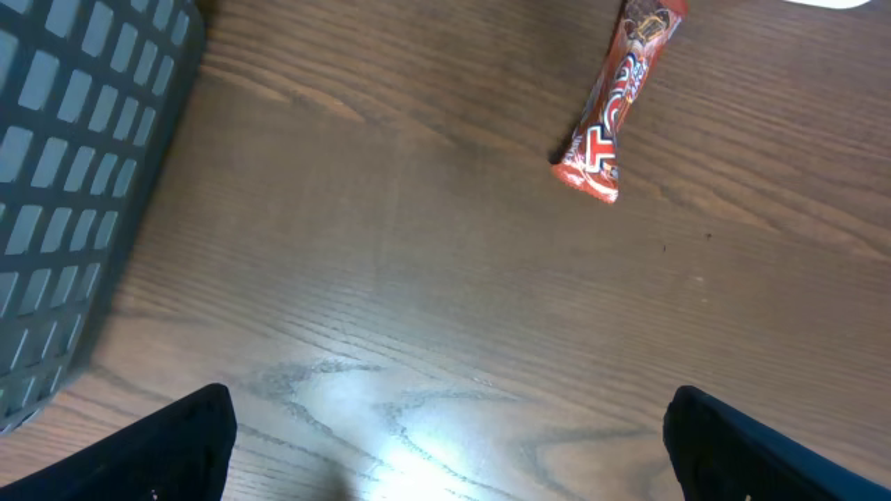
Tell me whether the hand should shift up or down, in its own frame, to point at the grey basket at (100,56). up
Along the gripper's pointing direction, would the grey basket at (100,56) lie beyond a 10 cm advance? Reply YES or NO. YES
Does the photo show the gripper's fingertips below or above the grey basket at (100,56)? below
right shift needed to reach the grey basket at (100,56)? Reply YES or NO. NO
